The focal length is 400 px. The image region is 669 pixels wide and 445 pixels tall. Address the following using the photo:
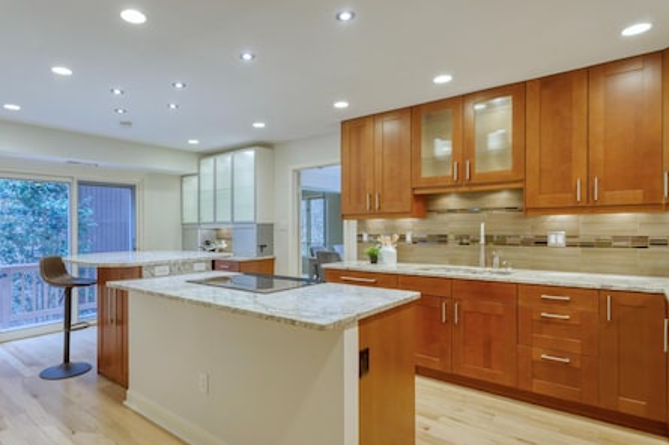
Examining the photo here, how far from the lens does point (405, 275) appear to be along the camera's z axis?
3542 mm

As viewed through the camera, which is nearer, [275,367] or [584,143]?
[275,367]

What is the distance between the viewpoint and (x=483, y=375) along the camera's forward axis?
10.6 ft

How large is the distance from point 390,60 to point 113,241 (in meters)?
4.72

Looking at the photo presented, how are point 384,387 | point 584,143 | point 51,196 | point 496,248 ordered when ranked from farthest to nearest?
point 51,196 > point 496,248 > point 584,143 > point 384,387

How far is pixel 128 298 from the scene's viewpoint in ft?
9.43

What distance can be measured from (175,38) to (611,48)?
2.83 metres

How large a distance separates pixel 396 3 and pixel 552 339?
245 centimetres

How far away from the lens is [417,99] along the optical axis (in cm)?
379

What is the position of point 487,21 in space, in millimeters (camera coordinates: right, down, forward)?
(848, -1135, 2402)

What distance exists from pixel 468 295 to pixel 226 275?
74.9 inches

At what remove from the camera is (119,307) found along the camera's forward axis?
3.11 meters

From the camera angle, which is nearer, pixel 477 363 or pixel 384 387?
pixel 384 387

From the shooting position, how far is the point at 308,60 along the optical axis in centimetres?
282

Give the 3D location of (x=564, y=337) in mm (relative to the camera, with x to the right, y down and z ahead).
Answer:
(1566, 802, 2945)

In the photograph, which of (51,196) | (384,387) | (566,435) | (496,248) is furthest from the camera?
(51,196)

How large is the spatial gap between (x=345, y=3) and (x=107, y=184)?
4.73 m

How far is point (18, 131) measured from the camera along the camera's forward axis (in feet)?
13.1

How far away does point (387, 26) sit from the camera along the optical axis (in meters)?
2.38

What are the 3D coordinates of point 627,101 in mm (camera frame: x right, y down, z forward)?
(2002, -835, 3043)

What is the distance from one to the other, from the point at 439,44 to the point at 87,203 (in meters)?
4.94

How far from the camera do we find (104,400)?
2.80m

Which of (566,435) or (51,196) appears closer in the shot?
(566,435)
